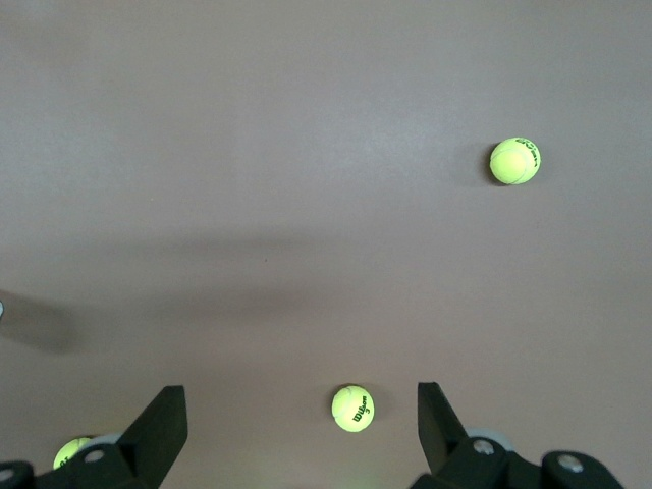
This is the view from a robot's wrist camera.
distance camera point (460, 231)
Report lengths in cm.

61.6 cm

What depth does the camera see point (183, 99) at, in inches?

22.9 in

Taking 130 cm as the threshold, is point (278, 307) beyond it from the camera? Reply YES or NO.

NO

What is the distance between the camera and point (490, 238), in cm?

61.8 cm

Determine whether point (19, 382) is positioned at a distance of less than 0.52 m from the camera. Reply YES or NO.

NO

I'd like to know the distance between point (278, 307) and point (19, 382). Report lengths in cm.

46.2 cm

